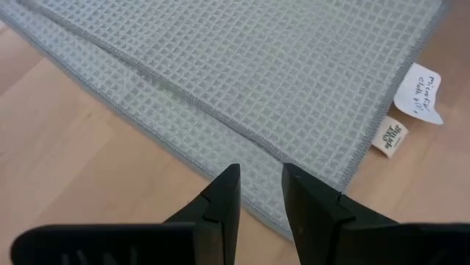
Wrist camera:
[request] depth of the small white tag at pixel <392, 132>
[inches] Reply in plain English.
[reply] It's 6.8 in away.
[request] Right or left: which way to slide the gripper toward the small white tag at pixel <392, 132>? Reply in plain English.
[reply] I'm going with right.
